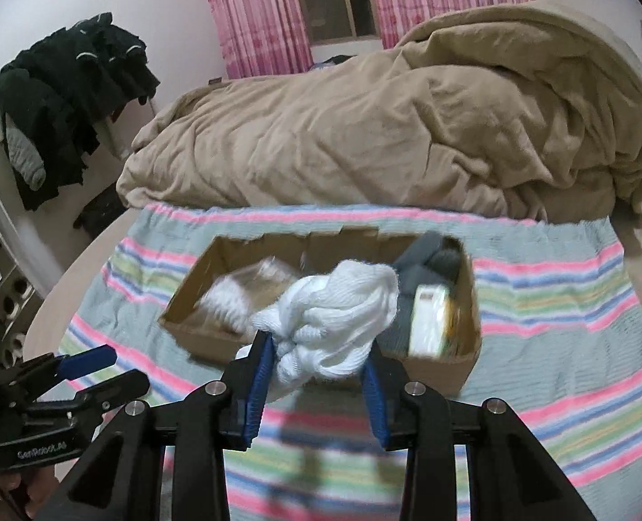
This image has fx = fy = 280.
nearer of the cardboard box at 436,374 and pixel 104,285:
the cardboard box at 436,374
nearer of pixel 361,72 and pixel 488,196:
pixel 488,196
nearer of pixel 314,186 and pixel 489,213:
pixel 489,213
